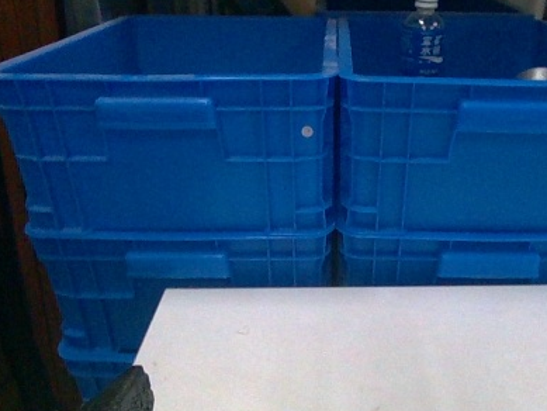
Could you check if point (544, 299) is closer to the camera than 100 cm? Answer yes or no.
Yes.

From this vantage point, how far off is point (332, 363) in centimeters? Leave out the unit.
47.6

Can you tell how far point (288, 190) is from the camera in centimeters? Leave out the unit.
55.7

Where along the depth axis is point (259, 76), counting from the camera in centimeters? Leave out the unit.
51.1

If I'm looking through this camera, how far away is point (447, 310) in centimeters? Leave out the unit.
53.4

